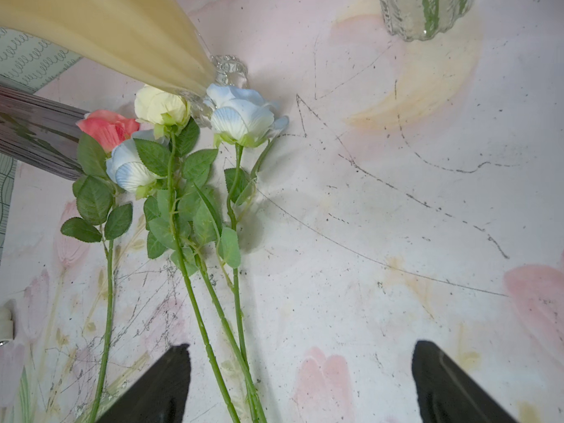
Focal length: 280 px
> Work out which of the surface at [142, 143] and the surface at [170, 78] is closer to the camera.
The surface at [170, 78]
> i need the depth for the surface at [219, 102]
About 11.3 inches
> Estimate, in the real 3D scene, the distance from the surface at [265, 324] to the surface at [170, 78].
About 9.7 inches
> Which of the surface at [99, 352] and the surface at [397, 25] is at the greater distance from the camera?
The surface at [99, 352]
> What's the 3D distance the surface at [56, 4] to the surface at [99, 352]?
About 14.7 inches
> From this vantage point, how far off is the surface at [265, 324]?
About 10.9 inches
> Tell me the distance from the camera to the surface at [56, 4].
About 7.4 inches
